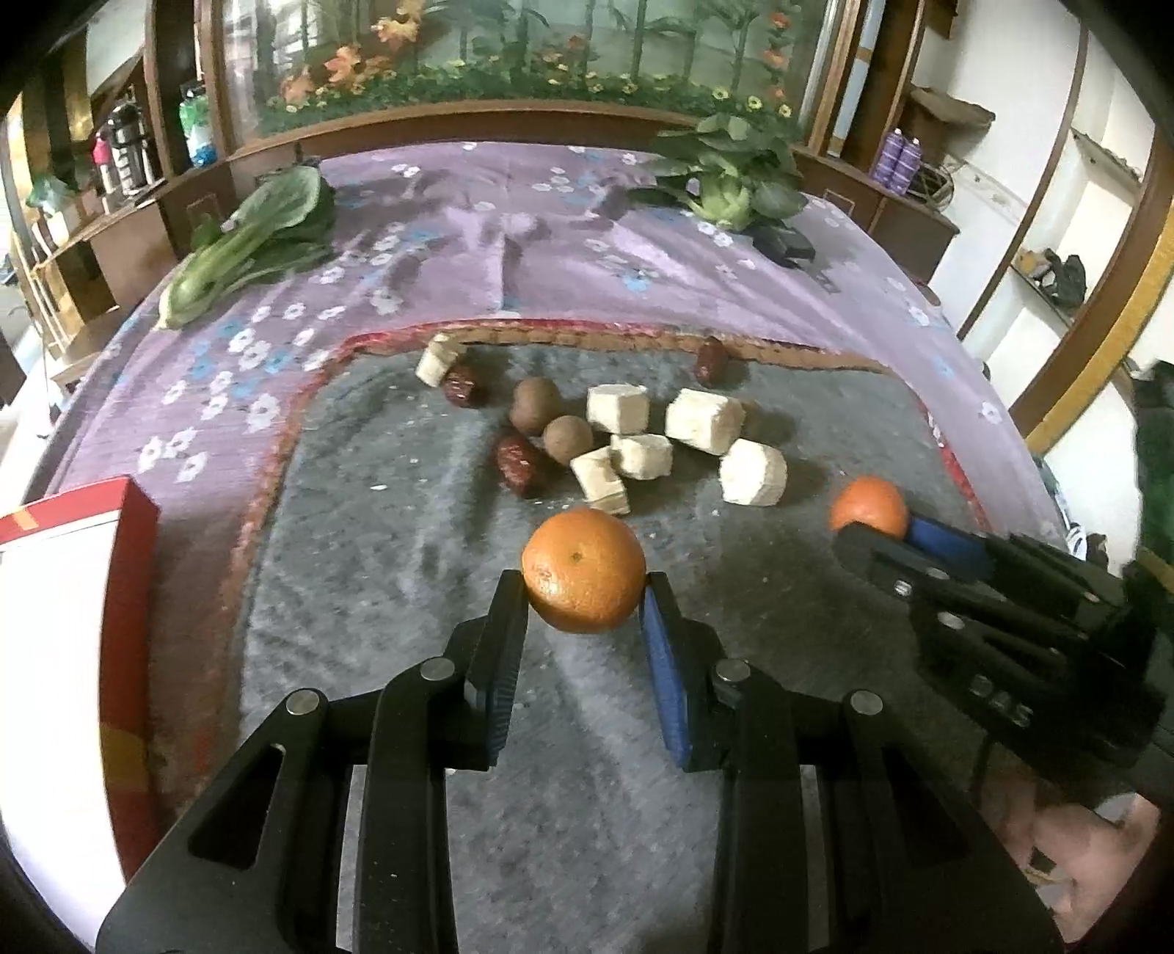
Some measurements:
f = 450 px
> Scanning the photo bottom row first and moving up, which gets encountered earlier, the leafy green vegetable at (279,233) or the orange at (585,568)?
The orange
> For a person facing the camera, which one is on their right, the leafy green vegetable at (279,233) or the orange at (585,568)?
The leafy green vegetable
> In a y-up frame laid over the photo, is the y component of the offset vector from the leafy green vegetable at (279,233) toward the orange at (585,568) negative or positive?
Negative
> Compared with the spot now at the image centre, does the leafy green vegetable at (279,233) slip out of the picture later or earlier when the camera turns left?
Later
> Towing the orange at (585,568) and the leafy green vegetable at (279,233) away from the lens together, is the leafy green vegetable at (279,233) the trailing one?
No
> For which would a laser rangefinder at the camera measure a longer light flight time: the leafy green vegetable at (279,233) or the orange at (585,568)?
The leafy green vegetable
